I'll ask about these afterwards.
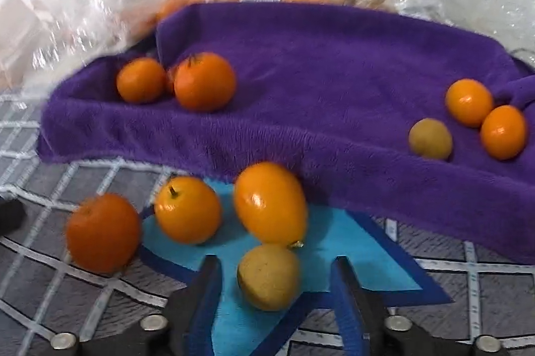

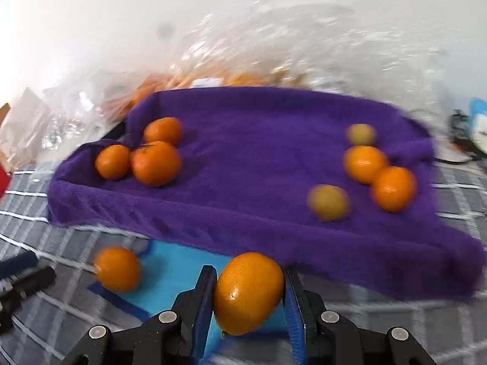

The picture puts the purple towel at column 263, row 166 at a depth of 8 inches.
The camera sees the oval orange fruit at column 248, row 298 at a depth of 4 inches.
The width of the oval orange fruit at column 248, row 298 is 1 inch.
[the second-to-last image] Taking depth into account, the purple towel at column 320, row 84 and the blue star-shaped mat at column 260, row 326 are 7 inches apart.
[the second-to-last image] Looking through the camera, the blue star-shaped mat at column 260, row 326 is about 5 inches away.
